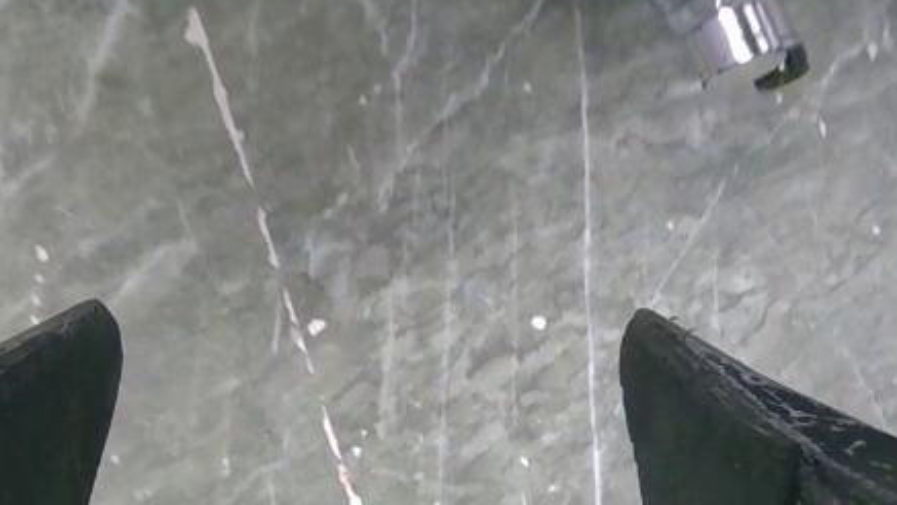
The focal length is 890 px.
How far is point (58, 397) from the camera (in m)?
0.122
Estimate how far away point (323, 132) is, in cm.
45.2
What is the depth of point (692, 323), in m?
0.466
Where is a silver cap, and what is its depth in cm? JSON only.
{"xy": [748, 33], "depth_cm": 34.0}
